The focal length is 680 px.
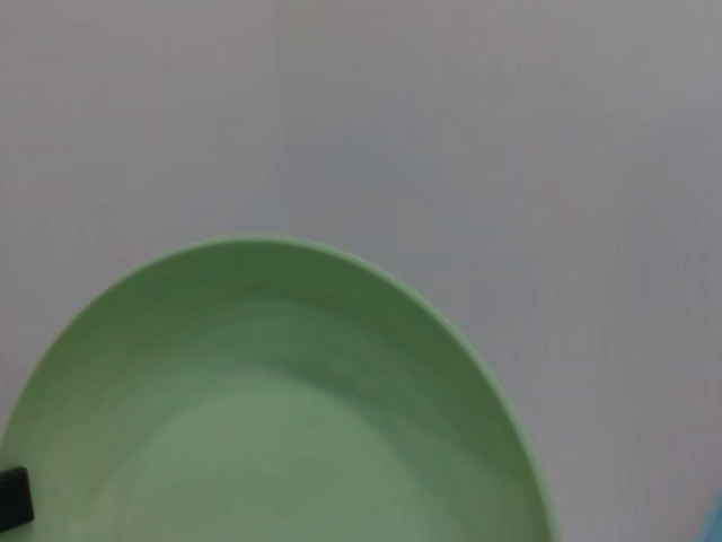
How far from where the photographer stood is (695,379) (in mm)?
392

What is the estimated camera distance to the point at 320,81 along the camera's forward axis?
1.728ft

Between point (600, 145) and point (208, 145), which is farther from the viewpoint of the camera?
point (208, 145)

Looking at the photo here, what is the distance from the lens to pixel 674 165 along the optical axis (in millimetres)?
395

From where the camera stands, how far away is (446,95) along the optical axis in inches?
18.54

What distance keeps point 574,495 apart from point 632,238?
159mm

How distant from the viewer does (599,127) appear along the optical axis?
417 millimetres

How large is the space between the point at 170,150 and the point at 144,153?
0.020m

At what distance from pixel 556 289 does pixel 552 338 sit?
3.1 cm

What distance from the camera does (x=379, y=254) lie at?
0.499 m

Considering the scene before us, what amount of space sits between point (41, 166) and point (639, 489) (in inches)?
19.00

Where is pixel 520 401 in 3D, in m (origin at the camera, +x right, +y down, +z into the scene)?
(0.098, 0.083, 0.442)

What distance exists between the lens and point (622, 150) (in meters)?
0.410

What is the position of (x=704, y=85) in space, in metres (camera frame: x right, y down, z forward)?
(0.188, -0.105, 0.386)

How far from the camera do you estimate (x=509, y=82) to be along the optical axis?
44.7 centimetres

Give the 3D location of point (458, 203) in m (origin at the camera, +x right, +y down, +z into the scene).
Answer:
(0.062, -0.047, 0.467)

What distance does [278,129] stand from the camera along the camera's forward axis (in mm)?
554

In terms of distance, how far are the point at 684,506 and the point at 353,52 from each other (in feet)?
1.219

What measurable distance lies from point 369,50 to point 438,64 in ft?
0.193
